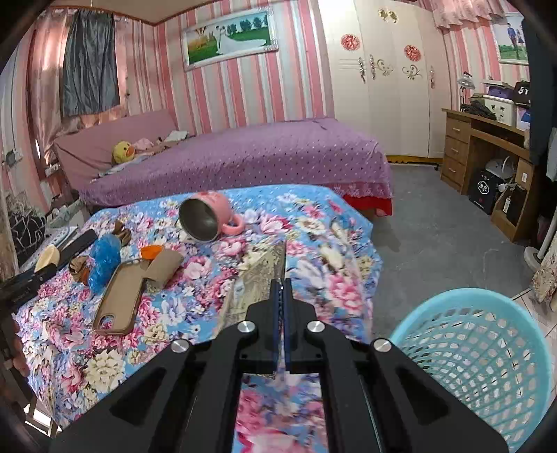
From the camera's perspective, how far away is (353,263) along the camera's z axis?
287mm

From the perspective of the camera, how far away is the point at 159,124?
234.4cm

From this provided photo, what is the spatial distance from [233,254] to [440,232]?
1.28m

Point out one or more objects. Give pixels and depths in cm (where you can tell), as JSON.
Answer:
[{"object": "floral cloth", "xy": [313, 223], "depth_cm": 33.4}, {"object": "blue wrapper", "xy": [104, 260], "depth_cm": 26.1}, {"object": "purple bed", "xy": [244, 153], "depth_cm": 99.7}, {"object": "blue basket", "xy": [487, 348]}, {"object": "brown phone case", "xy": [120, 296], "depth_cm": 24.0}, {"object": "cardboard tube", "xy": [165, 267], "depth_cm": 25.5}]

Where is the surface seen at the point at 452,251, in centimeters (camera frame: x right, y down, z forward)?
(94.2, 12.4, 88.1)

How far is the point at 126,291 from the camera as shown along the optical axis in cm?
24.8

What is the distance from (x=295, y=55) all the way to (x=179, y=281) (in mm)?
2984

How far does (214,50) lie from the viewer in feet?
6.78

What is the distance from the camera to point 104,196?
3.651 feet

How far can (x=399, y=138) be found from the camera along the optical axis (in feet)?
6.67

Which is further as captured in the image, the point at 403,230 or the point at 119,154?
the point at 119,154

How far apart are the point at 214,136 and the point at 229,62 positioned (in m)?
1.39

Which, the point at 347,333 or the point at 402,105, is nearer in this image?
the point at 347,333

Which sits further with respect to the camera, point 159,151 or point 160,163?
point 159,151

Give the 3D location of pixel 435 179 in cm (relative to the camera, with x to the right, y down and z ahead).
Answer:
(157.9, -50.1, 170.7)

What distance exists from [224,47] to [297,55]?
98.8cm

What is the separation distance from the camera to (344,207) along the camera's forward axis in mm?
414

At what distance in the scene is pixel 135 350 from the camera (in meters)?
0.17
